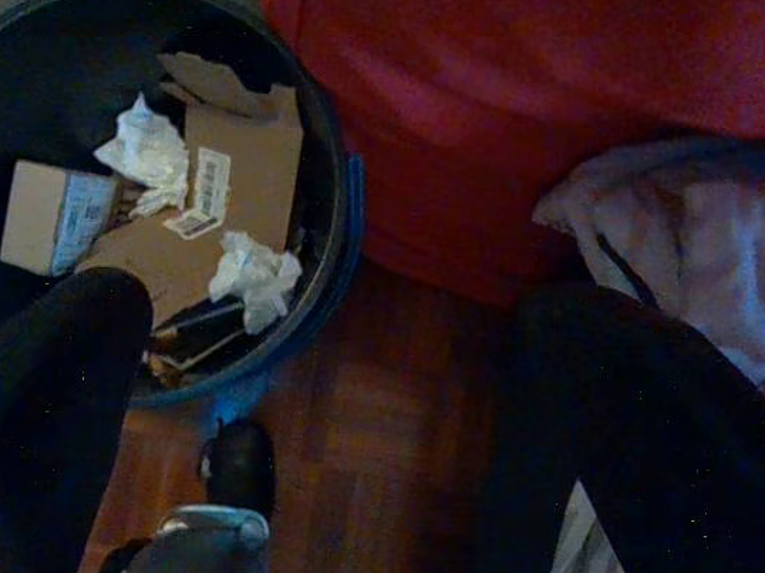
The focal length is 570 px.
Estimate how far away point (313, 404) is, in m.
0.626
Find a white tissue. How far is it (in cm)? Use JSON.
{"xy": [255, 273], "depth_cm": 42.5}
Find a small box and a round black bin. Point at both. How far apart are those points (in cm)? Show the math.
Small box: at (59, 209), depth ≈ 45.4 cm
Round black bin: at (36, 88), depth ≈ 44.1 cm
Gap in the image plane ≈ 9.3 cm
Depth gap = 45.4 - 44.1 = 1.3 cm
Straight-line distance = sqrt(gap in the image plane^2 + depth gap^2) = sqrt(9.3^2 + 1.3^2) = 9.4 cm
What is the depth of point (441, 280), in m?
0.590
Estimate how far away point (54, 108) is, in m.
0.467
